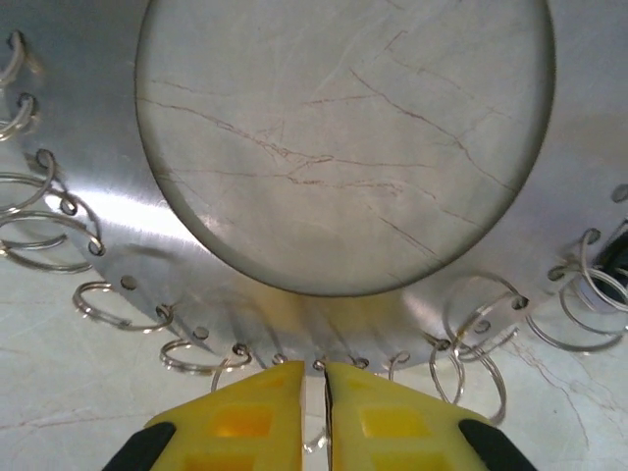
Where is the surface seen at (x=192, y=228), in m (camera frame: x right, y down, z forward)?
(-0.029, -0.002, 0.094)

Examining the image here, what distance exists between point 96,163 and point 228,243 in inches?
1.38

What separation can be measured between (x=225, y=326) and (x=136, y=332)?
2.6 cm

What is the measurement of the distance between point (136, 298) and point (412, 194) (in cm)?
7.7

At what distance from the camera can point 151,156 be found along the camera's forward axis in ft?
0.28

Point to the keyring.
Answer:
(51, 175)

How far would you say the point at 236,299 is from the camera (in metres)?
0.10

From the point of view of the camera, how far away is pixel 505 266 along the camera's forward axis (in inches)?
3.85

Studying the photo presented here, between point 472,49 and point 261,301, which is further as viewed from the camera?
point 261,301

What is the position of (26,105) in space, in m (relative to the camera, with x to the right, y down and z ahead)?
(-0.061, -0.028, 0.082)

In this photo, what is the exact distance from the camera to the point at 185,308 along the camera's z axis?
0.10 metres

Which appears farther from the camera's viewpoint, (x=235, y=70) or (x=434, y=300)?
(x=434, y=300)

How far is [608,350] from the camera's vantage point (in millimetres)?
110

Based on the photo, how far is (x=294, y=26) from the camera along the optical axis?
0.08 metres

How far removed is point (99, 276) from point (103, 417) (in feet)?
0.18

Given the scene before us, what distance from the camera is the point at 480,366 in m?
0.11

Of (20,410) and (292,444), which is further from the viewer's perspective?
(20,410)

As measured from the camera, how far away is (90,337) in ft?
0.36
